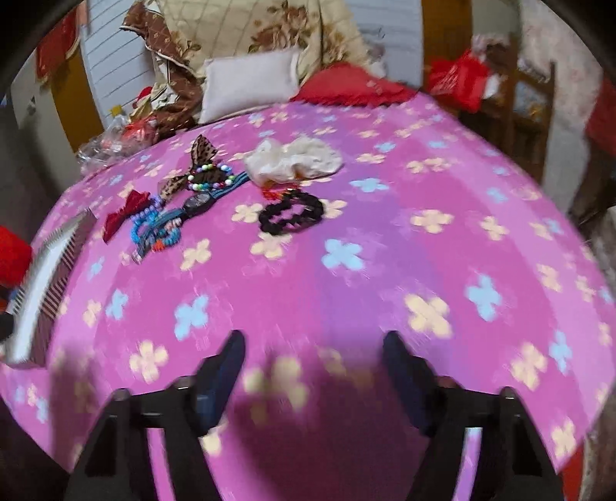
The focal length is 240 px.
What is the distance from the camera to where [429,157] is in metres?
0.327

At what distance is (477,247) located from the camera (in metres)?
0.203

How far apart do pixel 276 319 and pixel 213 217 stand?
0.167m

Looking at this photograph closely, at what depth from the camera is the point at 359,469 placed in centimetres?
10.7

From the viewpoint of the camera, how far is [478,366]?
0.442 feet

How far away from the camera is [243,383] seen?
0.150 metres

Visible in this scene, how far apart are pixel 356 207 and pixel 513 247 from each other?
0.195 m

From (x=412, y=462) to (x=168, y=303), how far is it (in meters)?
0.240

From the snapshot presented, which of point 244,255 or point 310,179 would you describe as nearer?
point 244,255

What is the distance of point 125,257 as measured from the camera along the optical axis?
9.86 inches

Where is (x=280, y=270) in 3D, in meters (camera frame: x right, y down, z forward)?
(-0.026, -0.002, 0.209)

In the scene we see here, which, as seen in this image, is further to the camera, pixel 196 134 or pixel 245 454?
pixel 196 134

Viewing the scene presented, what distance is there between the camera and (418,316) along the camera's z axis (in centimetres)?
16.8

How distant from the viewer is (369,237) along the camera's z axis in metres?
0.224

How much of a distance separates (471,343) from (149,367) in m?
0.265

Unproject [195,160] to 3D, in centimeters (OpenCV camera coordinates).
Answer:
(-19.3, -19.0, 33.4)

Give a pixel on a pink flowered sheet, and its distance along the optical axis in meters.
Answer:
[385, 239], 0.220 meters

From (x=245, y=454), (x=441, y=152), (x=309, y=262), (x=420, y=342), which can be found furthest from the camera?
(x=441, y=152)
